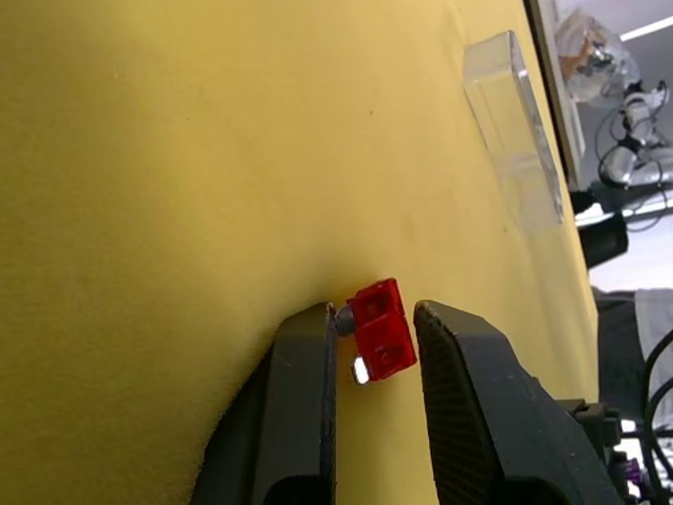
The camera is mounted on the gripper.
Going straight from the red fuse near (380, 328) to point (413, 32) covers 13.5 cm.
The depth offset of the red fuse near (380, 328) relative to point (163, 399) is 3.2 cm.
Measured in 3D, the distance from point (163, 399) to point (180, 124) is 4.0 cm.
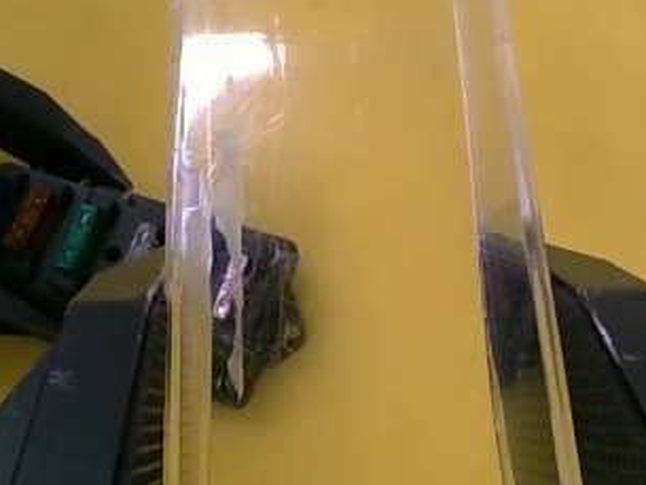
Going straight from the fuse box near (79, 231) to point (185, 265) covers 14.1 cm.
Measured in 3D, the distance from point (312, 390) to point (390, 229) is 1.9 cm.
